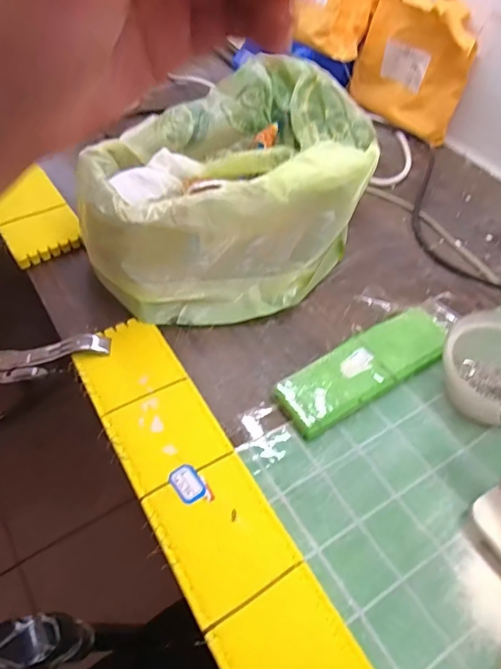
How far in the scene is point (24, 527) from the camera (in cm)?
101.0

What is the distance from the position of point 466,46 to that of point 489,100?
89 millimetres

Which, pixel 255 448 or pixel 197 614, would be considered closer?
pixel 197 614

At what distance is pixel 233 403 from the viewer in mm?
431

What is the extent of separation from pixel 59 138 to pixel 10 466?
1035 mm

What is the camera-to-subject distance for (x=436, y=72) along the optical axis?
650 mm

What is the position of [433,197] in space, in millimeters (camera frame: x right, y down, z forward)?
(233, -174, 625)

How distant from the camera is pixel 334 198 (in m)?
0.486

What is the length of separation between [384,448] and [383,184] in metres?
0.379

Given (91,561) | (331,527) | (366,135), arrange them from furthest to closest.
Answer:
(91,561) > (366,135) > (331,527)

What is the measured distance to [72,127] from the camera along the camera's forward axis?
213mm

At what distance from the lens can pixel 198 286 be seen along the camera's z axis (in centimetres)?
47.9

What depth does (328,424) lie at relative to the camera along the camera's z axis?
0.414 meters

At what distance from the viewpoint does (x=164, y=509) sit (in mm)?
360

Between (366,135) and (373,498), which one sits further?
(366,135)

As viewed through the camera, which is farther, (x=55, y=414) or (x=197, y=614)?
(x=55, y=414)

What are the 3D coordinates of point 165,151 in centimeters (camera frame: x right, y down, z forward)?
(-8.5, -18.2, 48.8)

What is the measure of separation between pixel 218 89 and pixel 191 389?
0.358 m

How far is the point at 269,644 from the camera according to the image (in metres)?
0.311

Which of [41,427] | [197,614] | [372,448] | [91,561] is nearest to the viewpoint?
[197,614]

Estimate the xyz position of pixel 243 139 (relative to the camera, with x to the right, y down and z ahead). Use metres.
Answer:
(-0.008, -0.220, 0.552)

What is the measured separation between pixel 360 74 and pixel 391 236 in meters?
0.313

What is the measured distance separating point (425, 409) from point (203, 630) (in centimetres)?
25.0
